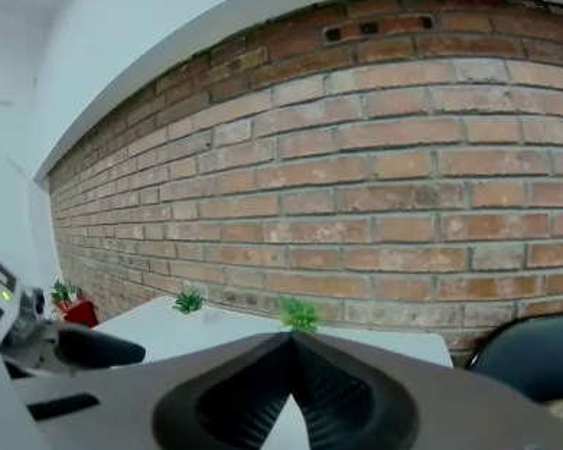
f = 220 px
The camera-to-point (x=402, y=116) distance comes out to 33.4 cm.
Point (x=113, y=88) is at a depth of 50.4 cm.
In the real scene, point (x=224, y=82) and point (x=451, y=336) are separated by 75.9 cm, point to point.
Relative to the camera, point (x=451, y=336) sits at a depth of 33.5 cm.
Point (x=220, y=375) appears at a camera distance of 6.6 cm.
